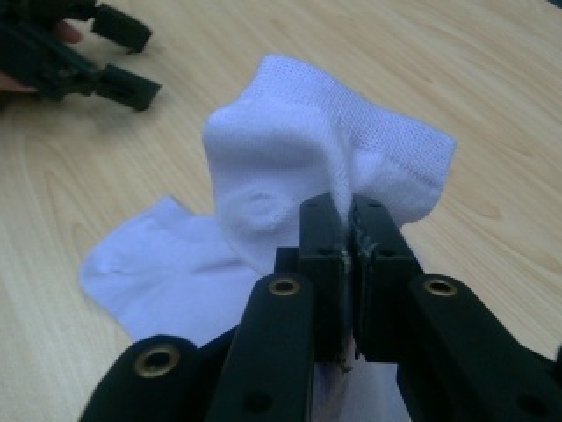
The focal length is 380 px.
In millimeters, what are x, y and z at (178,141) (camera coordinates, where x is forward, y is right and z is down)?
(277, -73, -50)

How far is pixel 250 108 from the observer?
0.350ft

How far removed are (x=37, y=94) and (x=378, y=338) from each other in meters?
0.325

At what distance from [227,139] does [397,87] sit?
243mm

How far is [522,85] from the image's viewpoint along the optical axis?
312 millimetres

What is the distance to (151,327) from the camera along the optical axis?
8.20 inches

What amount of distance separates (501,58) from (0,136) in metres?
0.408

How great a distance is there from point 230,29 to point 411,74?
0.543ft

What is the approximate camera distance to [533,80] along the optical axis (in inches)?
12.42

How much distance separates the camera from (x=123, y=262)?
0.226 metres

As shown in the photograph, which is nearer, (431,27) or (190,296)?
(190,296)

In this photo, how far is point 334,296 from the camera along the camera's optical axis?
0.079 meters

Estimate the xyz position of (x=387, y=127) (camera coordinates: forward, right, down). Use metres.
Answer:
(0.112, 0.032, -0.025)

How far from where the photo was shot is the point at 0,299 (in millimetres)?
218

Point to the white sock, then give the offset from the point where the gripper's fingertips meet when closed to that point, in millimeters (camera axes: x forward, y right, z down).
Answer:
[317,176], offset (-2, -4, -18)

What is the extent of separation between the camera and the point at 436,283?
0.231 feet

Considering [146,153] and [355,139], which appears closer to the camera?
[355,139]

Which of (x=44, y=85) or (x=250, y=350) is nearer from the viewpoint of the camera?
(x=250, y=350)
